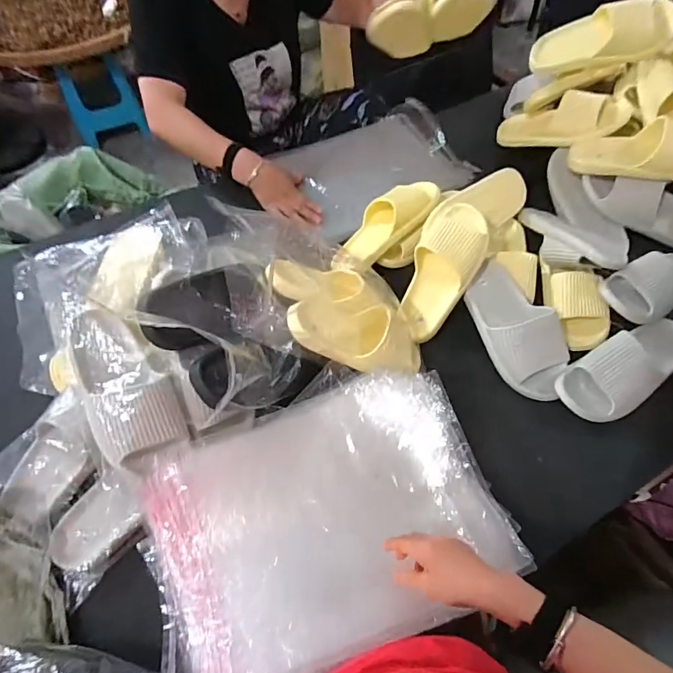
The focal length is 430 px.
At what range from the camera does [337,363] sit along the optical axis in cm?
65.1

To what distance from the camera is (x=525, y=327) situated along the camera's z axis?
2.289 feet

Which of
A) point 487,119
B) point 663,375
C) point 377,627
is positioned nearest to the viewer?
point 377,627

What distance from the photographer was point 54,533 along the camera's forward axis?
57.0 centimetres

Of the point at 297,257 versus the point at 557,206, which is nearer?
the point at 297,257

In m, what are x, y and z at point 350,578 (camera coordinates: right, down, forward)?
(0.019, 0.309, 0.510)

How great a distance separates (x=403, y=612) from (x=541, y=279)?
665 mm

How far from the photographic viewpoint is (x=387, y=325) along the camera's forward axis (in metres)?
0.681

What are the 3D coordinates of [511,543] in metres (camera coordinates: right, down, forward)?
(0.223, 0.264, 0.509)

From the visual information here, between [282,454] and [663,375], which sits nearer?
[282,454]

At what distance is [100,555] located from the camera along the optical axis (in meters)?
0.557

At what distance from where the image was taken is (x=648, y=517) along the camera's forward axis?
844 millimetres

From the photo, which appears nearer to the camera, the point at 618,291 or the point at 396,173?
the point at 618,291

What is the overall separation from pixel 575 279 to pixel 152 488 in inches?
30.04

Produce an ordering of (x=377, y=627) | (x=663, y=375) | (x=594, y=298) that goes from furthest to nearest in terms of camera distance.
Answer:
1. (x=594, y=298)
2. (x=663, y=375)
3. (x=377, y=627)

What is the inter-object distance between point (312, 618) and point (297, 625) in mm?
20

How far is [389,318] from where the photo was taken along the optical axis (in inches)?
26.88

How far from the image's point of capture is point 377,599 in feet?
1.606

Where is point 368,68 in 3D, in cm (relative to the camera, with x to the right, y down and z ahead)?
(9.8, -76.2, 140.0)

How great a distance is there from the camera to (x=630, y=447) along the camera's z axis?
0.636m

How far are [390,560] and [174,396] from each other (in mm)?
372

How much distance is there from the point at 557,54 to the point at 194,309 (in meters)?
0.936

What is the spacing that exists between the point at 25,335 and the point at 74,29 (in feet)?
6.486
